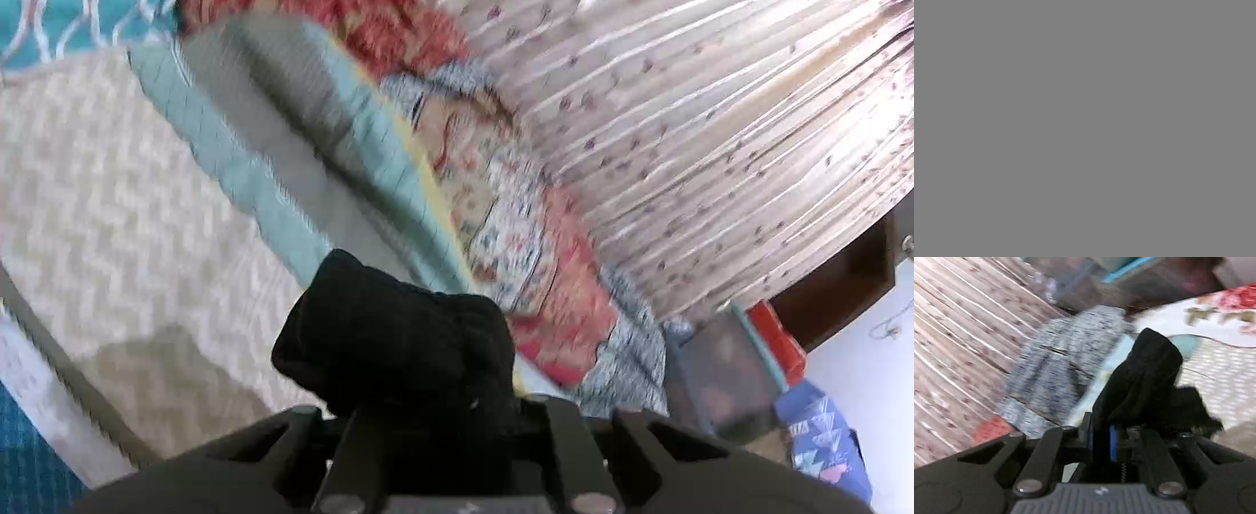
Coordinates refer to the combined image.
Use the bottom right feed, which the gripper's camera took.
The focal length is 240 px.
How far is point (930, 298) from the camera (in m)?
0.962
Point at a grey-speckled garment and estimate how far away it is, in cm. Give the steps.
Pixel: (1060, 360)
Opposite edges: (1015, 428), (1100, 305)
Size in the image = √((1100 - 1015)² + (428 - 305)²) = 150 px
Physical size ≈ 46.7 cm
Distance from the camera = focal length × physical size / size in the image = 240 × 46.7 / 150 = 74.7 cm
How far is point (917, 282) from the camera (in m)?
0.916
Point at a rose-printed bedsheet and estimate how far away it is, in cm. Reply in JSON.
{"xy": [1250, 302], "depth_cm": 37.1}
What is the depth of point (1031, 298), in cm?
117.8
